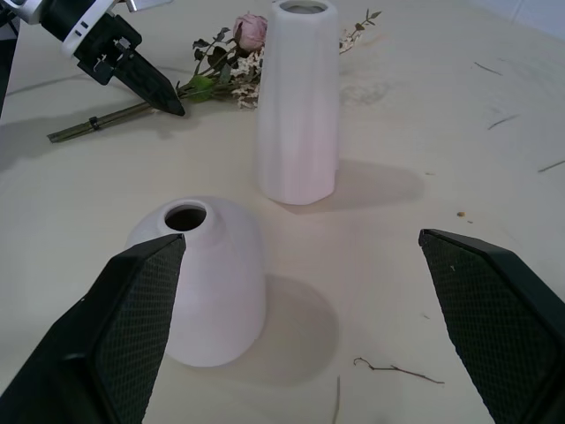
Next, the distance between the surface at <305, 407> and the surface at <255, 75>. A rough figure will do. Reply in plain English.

A string stretched from the surface at <305, 407> to the surface at <255, 75> would measure 319 mm.

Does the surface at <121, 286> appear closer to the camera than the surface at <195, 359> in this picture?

Yes

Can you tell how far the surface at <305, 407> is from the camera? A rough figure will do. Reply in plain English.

Measured from the camera, the surface at <305, 407> is 194 mm away.

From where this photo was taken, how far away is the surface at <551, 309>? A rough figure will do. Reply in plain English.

Relative to the camera, the surface at <551, 309> sits at a depth of 61 mm.

